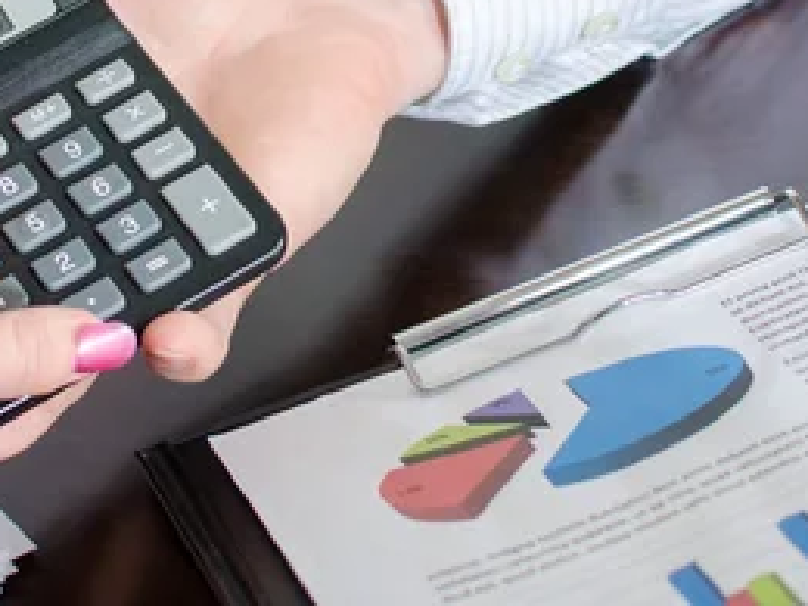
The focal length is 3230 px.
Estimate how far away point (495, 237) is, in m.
0.861
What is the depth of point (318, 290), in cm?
86.1
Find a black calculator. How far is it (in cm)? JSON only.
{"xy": [45, 150], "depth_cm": 84.9}
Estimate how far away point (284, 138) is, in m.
0.884
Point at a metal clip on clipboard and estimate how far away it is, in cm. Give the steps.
Pixel: (567, 284)
Opposite edges: (402, 368), (806, 206)
Size in pixels = sqrt((806 - 402)^2 + (368 - 206)^2) = 435 px
Physical size: about 10.9 cm
Depth = focal length * physical size / size in pixels = 3230 * 10.9 / 435 = 80.9 cm
